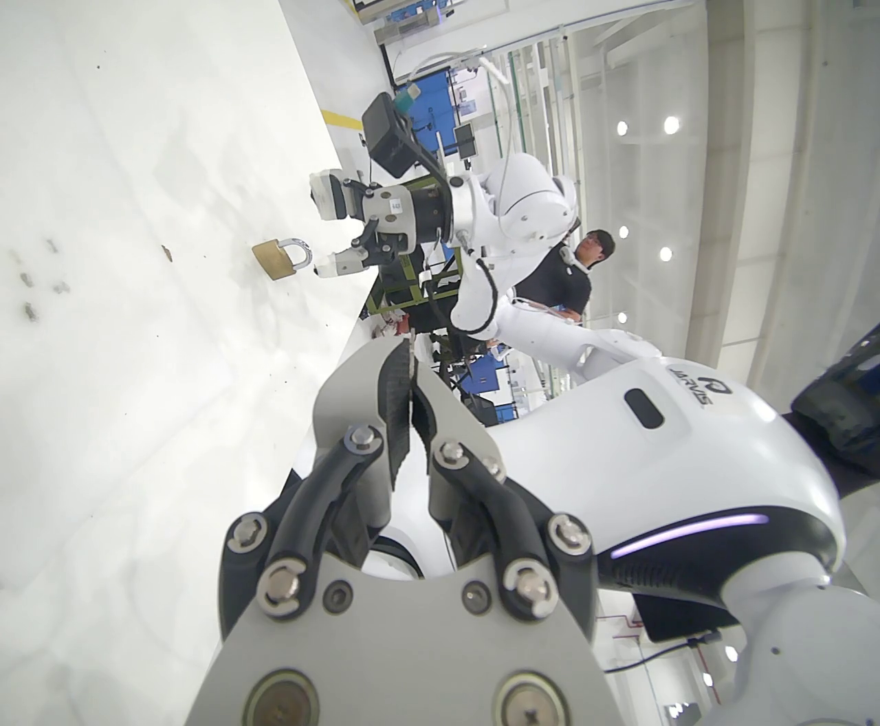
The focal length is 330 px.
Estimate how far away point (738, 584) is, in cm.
28.7
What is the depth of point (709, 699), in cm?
294.1
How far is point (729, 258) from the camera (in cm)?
381.0
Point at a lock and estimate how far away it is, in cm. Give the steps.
Pixel: (273, 258)
Opposite edges: (278, 241), (289, 275)
Size in pixels = sqrt((289 - 278)**2 + (275 - 241)**2) = 36 px
Real size ~ 4.0 cm
Distance = focal length * real size / size in pixels = 330 * 4.0 / 36 = 36.7 cm
